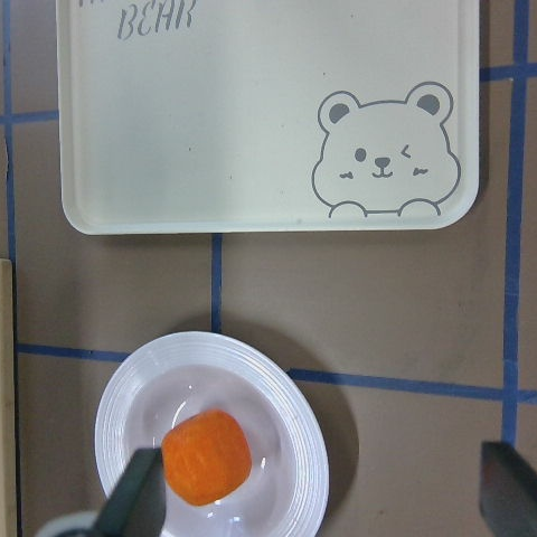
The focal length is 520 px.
fingertips → the plate at (227, 114) ... 35.5 centimetres
